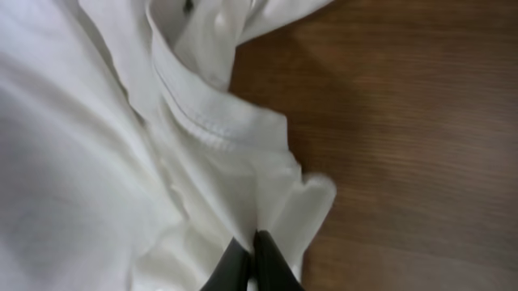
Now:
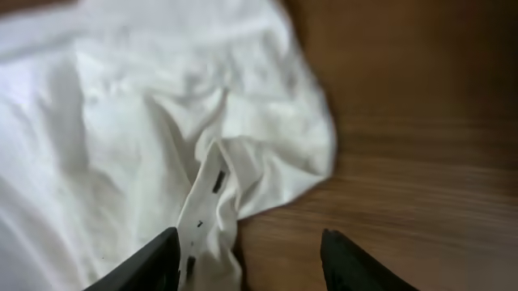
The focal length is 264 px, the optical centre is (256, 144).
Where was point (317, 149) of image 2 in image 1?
out of view
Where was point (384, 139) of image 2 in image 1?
out of view
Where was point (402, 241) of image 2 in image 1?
[454, 46]
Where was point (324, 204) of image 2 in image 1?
[374, 14]
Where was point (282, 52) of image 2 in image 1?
out of view
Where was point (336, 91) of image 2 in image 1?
out of view
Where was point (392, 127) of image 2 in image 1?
out of view
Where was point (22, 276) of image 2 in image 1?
[24, 134]
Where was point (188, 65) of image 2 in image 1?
out of view
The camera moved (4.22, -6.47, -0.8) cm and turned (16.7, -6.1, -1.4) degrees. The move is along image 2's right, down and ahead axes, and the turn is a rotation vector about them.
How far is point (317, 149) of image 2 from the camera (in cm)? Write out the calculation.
In image 1: out of view, so can't triangulate
Estimated depth ≈ 16.9 cm
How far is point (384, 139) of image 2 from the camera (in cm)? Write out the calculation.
In image 1: out of view, so can't triangulate
Estimated depth ≈ 15.8 cm
